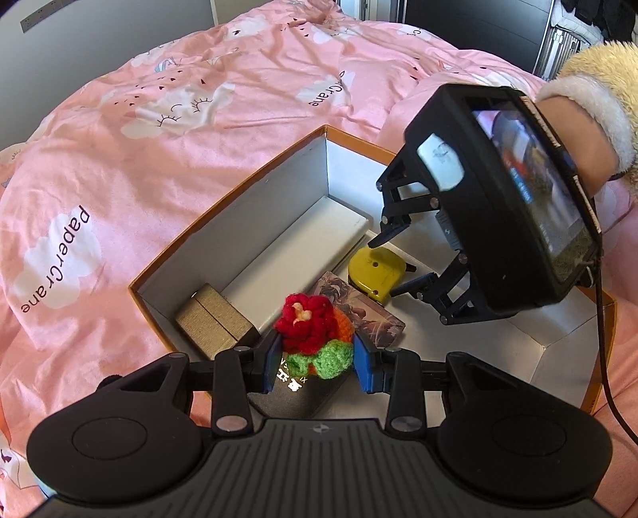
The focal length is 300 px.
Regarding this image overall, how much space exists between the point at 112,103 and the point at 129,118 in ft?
0.46

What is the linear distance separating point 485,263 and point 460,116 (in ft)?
0.20

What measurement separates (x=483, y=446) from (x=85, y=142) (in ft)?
1.82

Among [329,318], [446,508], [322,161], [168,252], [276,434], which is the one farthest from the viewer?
[322,161]

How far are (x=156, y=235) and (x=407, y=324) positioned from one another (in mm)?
286

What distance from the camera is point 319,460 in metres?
0.05

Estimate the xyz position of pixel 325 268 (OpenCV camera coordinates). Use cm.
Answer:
(0.5, 0.1, 28.2)

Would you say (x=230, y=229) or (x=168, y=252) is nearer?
(x=168, y=252)

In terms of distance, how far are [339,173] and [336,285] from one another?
11.4cm

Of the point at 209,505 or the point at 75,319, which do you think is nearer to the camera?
the point at 209,505

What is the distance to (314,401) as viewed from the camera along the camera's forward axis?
21.5 centimetres

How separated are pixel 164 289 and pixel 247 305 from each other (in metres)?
0.08

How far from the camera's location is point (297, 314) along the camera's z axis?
151 millimetres

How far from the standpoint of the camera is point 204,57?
631 millimetres

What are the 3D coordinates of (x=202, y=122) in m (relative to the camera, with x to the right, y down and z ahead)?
(-0.198, -0.244, 0.433)

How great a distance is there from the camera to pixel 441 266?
28.8 cm

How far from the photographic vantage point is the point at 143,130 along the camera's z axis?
16.10 inches

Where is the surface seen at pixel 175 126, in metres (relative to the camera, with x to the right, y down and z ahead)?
(-0.245, -0.238, 0.424)

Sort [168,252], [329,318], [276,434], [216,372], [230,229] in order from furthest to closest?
[230,229], [168,252], [329,318], [216,372], [276,434]

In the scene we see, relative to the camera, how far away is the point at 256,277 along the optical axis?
0.28 metres

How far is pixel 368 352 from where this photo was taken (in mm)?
112

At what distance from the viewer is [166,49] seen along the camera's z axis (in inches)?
25.68
